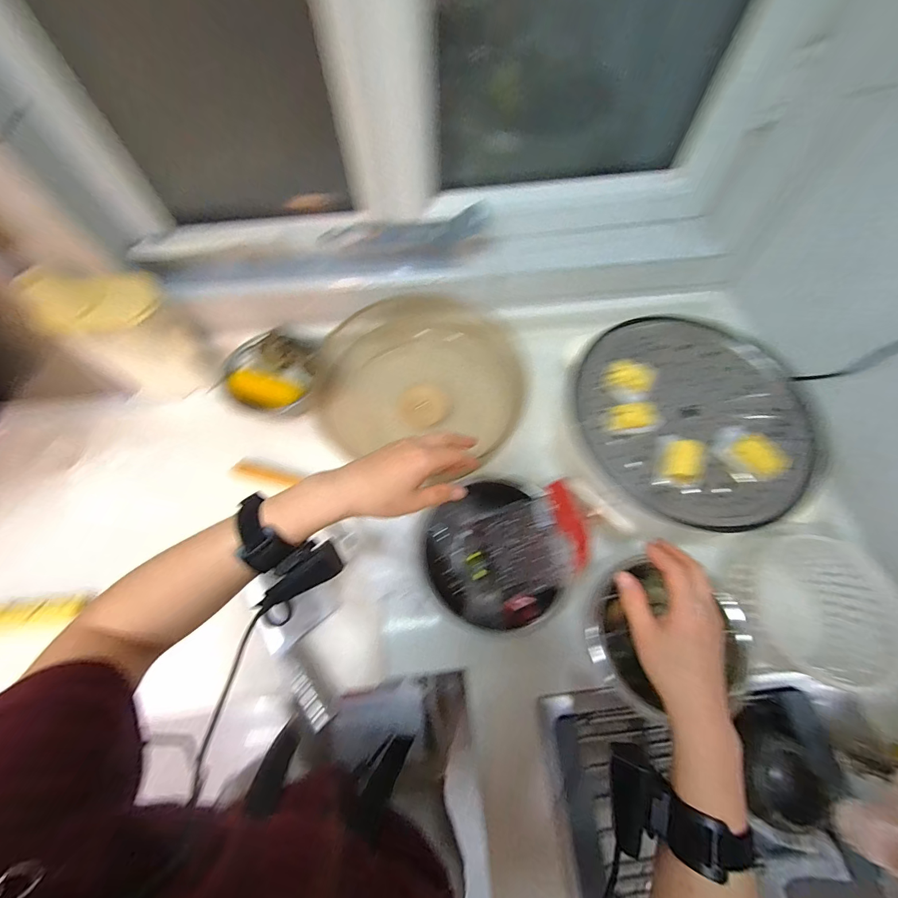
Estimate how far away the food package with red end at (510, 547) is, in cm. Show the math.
Opposite edges: (459, 581), (588, 520)
Real span ≈ 21.6 cm
Span in pixels = √((588 - 459)² + (581 - 520)²) = 143 px
Focal length ≈ 380 px
Depth = focal length × real span / span in pixels = 380 × 21.6 / 143 = 57.4 cm
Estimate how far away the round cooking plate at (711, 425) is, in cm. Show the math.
Opposite edges: (572, 423), (818, 423)
Real span ≈ 36.6 cm
Span in pixels = 818 - 572 = 246 px
Depth = focal length × real span / span in pixels = 380 × 36.6 / 246 = 56.5 cm
